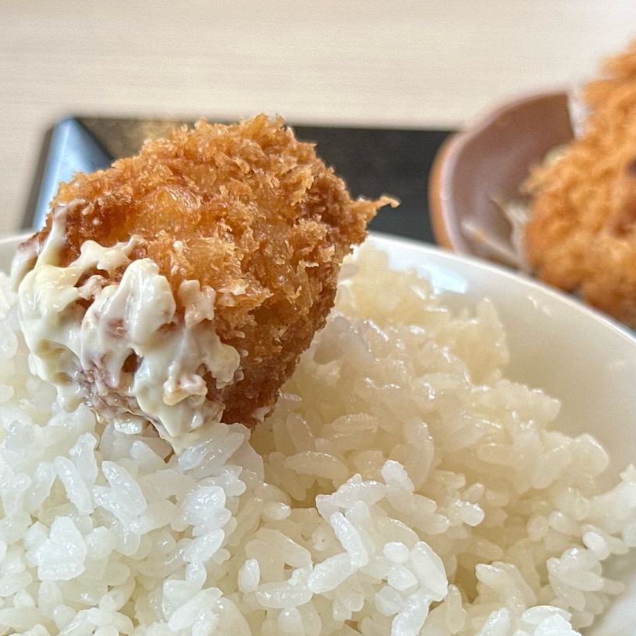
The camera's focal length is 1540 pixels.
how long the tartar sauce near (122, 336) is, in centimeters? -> around 3.0 centimeters
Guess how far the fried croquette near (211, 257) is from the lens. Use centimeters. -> around 18.4 centimeters
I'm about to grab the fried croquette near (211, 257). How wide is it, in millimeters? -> around 40 millimeters
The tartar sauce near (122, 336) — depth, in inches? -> around 7.0 inches
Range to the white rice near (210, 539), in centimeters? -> around 18.7 centimeters
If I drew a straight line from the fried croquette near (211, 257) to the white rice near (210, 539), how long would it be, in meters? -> around 0.034 meters
